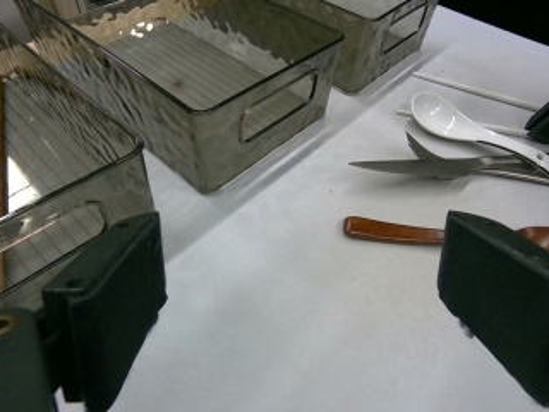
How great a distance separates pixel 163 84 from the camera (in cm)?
36.1

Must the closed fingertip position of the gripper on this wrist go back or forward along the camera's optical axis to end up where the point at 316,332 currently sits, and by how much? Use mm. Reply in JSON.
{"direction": "forward", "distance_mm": 107}

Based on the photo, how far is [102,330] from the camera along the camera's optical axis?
6.5cm

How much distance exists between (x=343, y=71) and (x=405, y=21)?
0.081 metres

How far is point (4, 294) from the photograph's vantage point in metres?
0.188

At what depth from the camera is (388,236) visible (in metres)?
0.261

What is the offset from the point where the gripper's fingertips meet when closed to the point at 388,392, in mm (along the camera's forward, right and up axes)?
(89, 53, -94)

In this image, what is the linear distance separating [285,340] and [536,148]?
296mm

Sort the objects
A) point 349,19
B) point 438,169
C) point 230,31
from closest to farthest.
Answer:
point 438,169 → point 349,19 → point 230,31

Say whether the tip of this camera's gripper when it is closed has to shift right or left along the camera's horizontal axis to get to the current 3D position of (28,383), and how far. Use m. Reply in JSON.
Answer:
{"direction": "left", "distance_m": 0.041}

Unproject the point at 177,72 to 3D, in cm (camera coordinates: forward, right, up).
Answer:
(37.6, -9.8, 13.5)

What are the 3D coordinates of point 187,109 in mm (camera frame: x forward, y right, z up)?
(224, -52, 58)

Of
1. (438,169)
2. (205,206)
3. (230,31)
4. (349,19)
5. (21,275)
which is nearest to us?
(21,275)

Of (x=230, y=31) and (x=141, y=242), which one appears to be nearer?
(x=141, y=242)

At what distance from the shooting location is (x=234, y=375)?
0.664ft

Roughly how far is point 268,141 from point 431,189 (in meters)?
0.137

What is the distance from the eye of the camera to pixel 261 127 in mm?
329

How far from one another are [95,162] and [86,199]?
11.1 centimetres

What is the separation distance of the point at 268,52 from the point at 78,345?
13.58 inches

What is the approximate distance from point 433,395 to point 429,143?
0.216 m

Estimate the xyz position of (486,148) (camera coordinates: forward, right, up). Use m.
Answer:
(0.333, 0.190, 0.052)

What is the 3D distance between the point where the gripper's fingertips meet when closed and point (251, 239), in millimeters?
148

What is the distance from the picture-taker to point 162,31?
1.401 feet

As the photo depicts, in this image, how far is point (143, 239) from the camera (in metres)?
0.082

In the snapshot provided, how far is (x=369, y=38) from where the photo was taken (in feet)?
1.078

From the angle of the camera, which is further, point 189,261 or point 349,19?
point 349,19

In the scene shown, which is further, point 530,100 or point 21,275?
point 530,100
